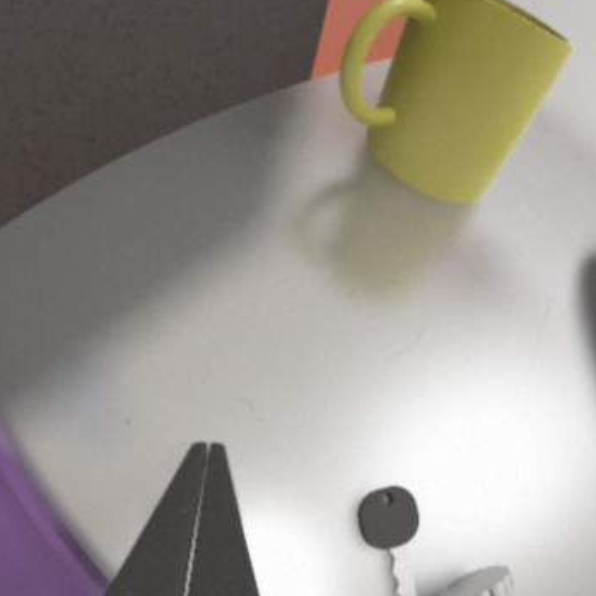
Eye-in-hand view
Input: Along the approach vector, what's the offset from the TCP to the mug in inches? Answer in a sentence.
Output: Measured along the approach axis, the fingertips are short of the mug by 2.4 in.
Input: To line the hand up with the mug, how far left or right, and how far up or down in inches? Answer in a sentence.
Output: Lining the jaws up with the mug requires a translation of 4.1 in right and 5.3 in up.
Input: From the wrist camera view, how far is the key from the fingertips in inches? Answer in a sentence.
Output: The key is located 2.6 in from the end effector's fingertips.
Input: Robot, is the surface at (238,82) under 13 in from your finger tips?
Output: no
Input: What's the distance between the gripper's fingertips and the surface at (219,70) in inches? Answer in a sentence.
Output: The straight-line distance between the gripper tips and the surface at (219,70) is 16.2 in.
